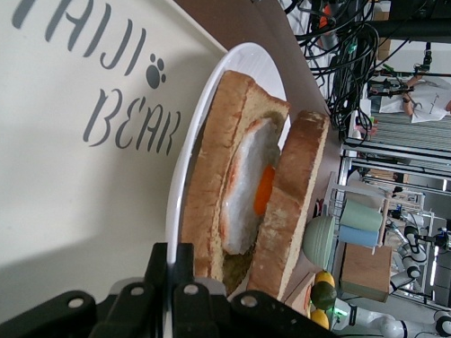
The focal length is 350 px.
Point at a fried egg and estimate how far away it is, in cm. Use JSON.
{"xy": [256, 154], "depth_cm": 20.5}
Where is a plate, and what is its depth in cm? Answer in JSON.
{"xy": [248, 58], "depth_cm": 21.8}
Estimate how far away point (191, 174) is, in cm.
19.2
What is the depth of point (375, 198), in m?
1.031
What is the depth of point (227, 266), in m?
0.207
